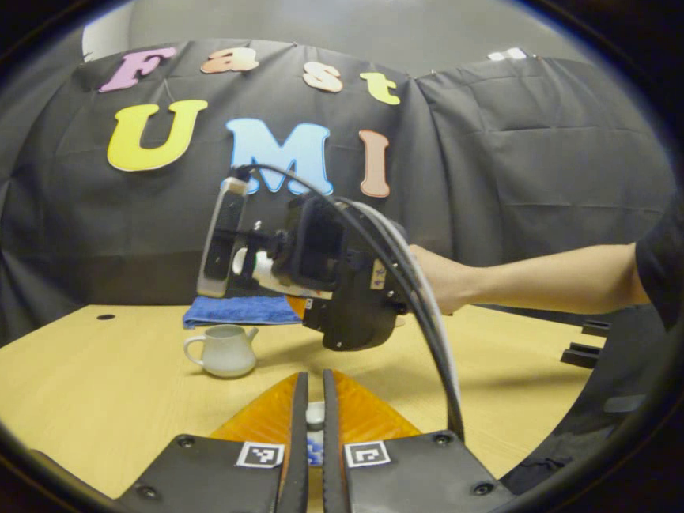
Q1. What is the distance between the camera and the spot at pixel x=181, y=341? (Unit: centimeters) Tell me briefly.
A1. It's roughly 41.3 cm from the lens.

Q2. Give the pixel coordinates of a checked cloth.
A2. I don't see any checked cloth in this image.

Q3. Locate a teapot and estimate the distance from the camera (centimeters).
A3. x=223, y=351, 30.7 cm

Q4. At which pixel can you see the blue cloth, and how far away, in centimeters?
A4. x=243, y=311, 57.7 cm

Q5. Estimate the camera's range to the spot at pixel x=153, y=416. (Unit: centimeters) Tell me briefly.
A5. It's roughly 17.5 cm from the lens.

